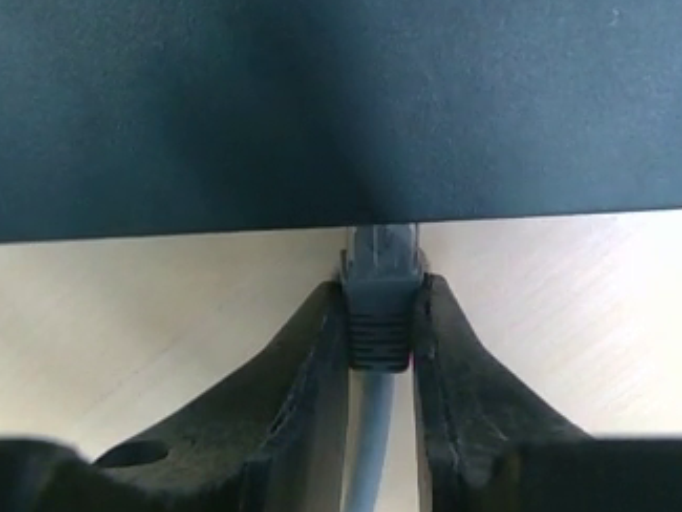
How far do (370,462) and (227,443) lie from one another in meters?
0.098

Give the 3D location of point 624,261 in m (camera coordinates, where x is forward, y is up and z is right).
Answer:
(0.152, -0.001, 0.053)

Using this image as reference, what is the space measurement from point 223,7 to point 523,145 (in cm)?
4.5

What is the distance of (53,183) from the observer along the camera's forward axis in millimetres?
117

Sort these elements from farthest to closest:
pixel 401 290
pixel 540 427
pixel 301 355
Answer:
1. pixel 401 290
2. pixel 301 355
3. pixel 540 427

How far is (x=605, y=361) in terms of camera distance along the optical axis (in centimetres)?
16.3

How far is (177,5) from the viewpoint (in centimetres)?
10.5

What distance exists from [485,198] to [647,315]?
0.190 ft

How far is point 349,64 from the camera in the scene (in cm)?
10.9

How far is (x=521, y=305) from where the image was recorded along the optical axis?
15.6cm

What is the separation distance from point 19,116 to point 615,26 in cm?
8.0

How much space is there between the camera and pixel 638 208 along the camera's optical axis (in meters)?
0.122

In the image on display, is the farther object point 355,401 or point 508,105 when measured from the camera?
point 355,401

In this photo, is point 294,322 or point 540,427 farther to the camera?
point 294,322

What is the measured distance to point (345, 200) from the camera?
0.119m

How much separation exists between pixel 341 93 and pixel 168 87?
0.074 ft

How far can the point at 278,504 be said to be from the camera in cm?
7.1

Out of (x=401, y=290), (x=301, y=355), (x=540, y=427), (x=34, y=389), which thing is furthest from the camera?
(x=34, y=389)

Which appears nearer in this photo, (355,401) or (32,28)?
(32,28)

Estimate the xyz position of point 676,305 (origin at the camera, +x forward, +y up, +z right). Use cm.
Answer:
(15.7, -1.0, 6.5)

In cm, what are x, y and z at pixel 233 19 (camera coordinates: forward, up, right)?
(10.6, 3.0, -1.4)

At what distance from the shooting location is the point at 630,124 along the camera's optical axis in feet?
0.374

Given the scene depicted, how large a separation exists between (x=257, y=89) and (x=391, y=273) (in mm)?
44
